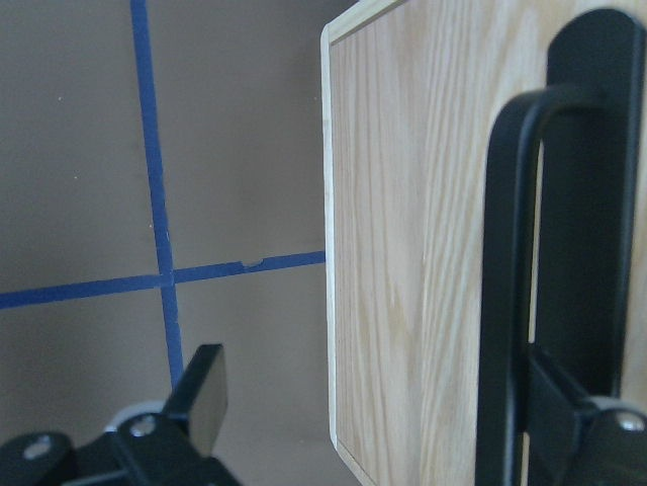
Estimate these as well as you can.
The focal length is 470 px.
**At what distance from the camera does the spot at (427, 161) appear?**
About 243 millimeters.

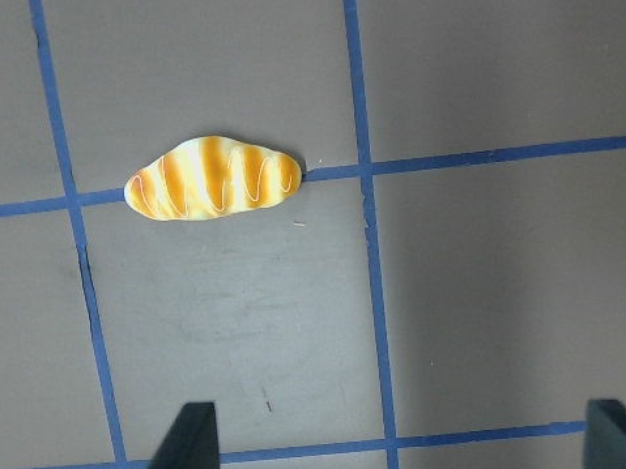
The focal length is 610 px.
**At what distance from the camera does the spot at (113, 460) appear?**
About 551 millimeters.

